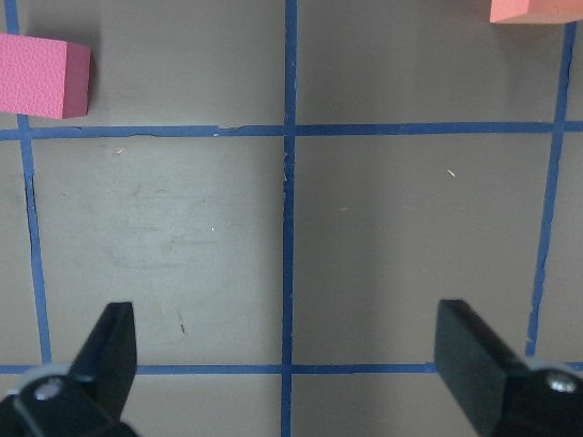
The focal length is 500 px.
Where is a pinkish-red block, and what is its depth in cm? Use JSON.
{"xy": [36, 74], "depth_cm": 38.2}
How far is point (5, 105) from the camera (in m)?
0.39
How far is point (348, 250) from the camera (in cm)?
47.4
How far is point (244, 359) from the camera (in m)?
0.50
